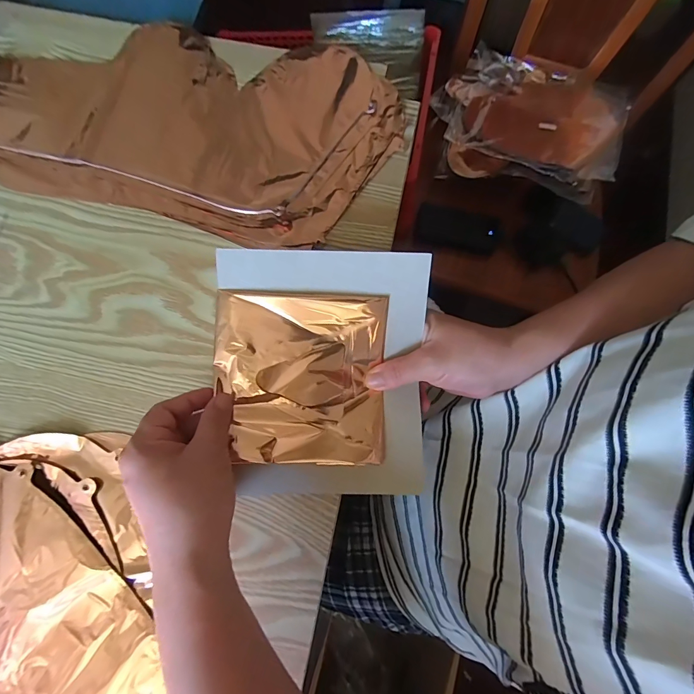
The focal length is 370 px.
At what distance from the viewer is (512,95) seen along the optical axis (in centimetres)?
75.9

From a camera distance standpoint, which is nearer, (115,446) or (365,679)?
(115,446)

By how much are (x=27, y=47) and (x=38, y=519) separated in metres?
0.517

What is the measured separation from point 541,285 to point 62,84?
2.532 ft

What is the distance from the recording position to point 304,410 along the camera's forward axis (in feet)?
0.944

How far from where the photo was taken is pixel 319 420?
0.942 ft

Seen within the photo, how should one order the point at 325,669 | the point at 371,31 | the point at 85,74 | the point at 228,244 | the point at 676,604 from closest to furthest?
1. the point at 676,604
2. the point at 228,244
3. the point at 85,74
4. the point at 325,669
5. the point at 371,31

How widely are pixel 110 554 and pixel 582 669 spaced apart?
316 mm

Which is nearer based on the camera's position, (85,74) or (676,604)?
(676,604)

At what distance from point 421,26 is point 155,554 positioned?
89.7 cm

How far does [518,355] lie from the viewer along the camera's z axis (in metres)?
0.279

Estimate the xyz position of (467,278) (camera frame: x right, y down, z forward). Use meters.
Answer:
(0.227, -0.129, 0.716)

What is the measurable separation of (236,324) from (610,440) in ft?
0.821

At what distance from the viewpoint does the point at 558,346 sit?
281 millimetres

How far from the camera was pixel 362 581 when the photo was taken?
0.437 m

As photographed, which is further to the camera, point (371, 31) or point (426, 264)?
point (371, 31)

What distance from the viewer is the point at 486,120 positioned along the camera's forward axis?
71.9 cm

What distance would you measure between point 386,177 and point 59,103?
36.0 cm

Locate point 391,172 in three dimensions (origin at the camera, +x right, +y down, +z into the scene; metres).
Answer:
(0.044, -0.173, 0.376)

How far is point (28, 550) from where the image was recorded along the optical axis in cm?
26.5

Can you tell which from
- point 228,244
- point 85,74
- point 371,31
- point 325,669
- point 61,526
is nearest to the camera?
point 61,526

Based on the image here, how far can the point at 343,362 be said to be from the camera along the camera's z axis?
0.969ft

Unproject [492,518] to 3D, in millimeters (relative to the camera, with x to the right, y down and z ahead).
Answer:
(109, 130, 277)
